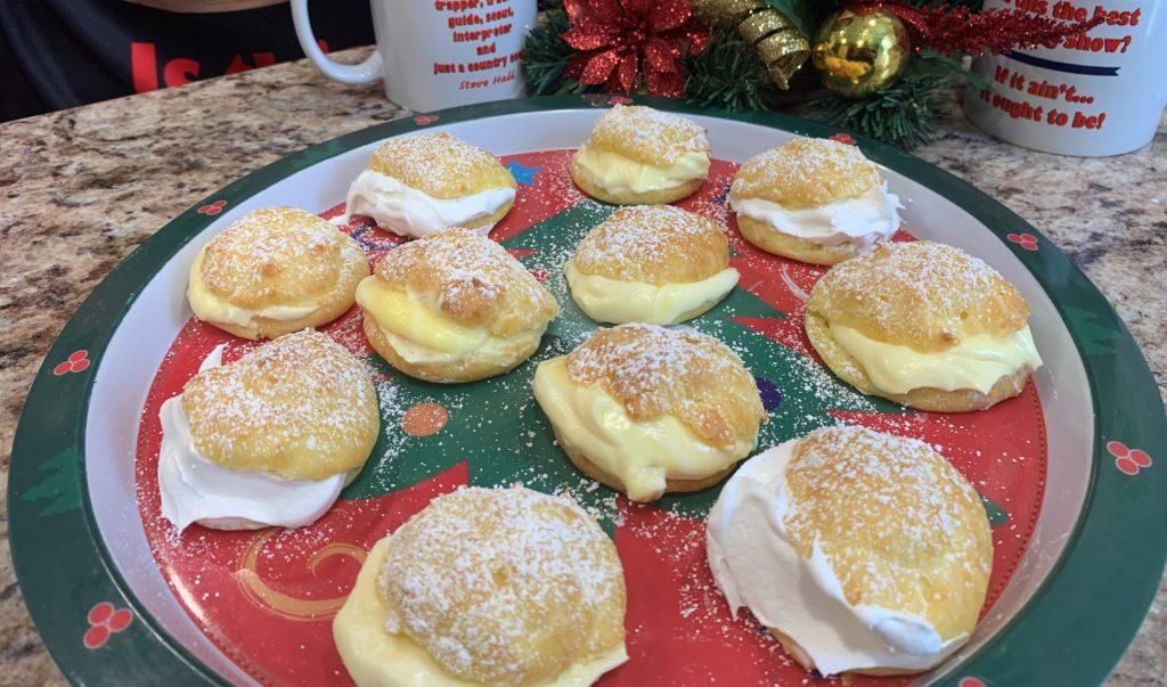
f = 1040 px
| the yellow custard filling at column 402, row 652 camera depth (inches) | 10 |
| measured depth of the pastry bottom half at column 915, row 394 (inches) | 12 |
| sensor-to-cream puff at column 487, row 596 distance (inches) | 10 |
